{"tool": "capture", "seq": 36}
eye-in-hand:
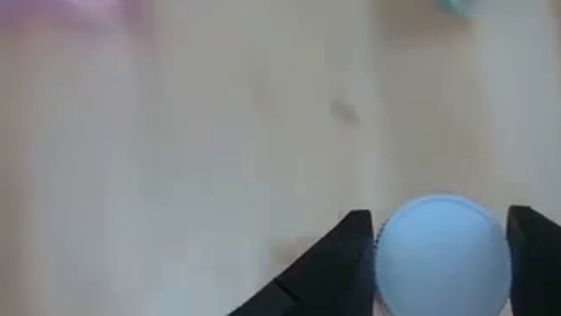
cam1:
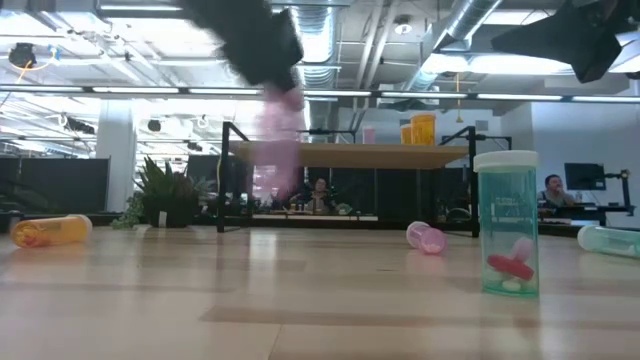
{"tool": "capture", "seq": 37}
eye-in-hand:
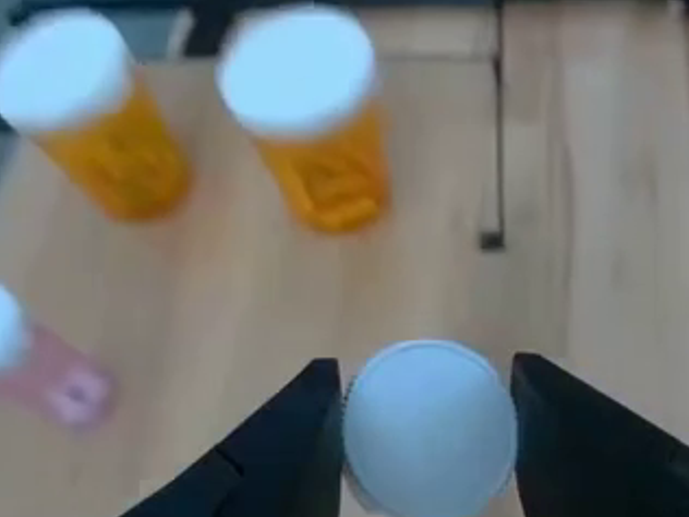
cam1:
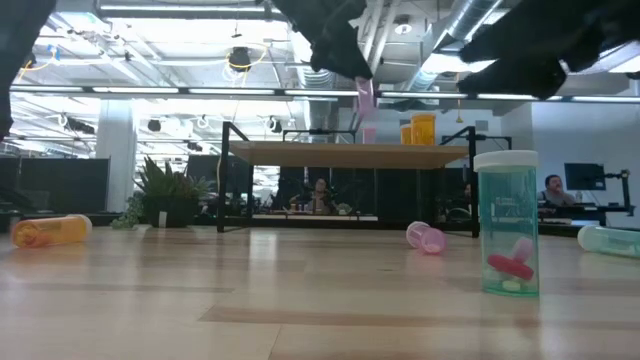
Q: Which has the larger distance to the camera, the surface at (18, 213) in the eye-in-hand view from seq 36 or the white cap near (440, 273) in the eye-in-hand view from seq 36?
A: The surface at (18, 213) in the eye-in-hand view from seq 36
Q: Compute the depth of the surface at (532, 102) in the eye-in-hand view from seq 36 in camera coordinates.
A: Around 20.9cm
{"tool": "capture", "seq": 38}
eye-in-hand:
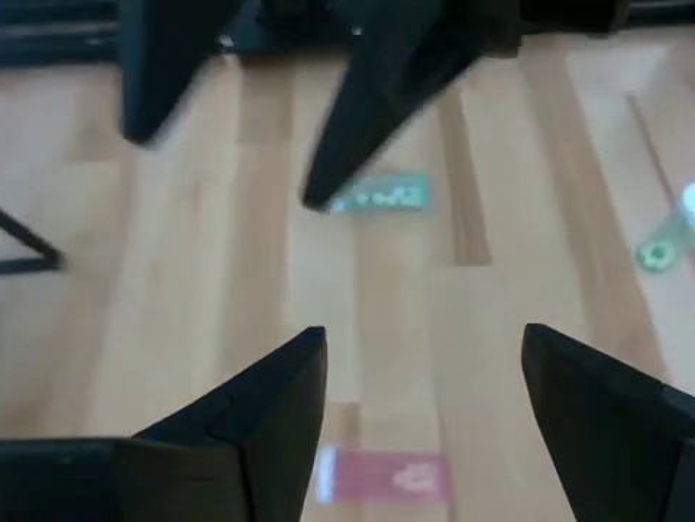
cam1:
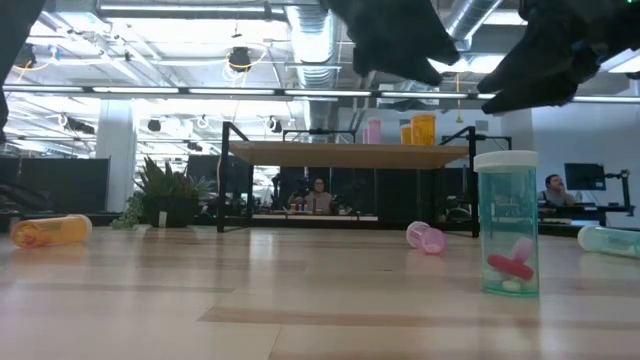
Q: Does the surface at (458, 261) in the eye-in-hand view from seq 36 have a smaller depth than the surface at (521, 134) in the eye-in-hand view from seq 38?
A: Yes
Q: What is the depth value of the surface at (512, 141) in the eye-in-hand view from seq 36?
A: Around 20.7cm
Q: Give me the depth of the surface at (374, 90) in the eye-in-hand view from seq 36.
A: Around 21.9cm
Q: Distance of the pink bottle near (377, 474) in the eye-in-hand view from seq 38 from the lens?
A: Around 24.2cm
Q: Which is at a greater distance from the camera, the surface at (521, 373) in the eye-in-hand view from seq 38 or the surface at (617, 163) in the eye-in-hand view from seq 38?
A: The surface at (617, 163) in the eye-in-hand view from seq 38
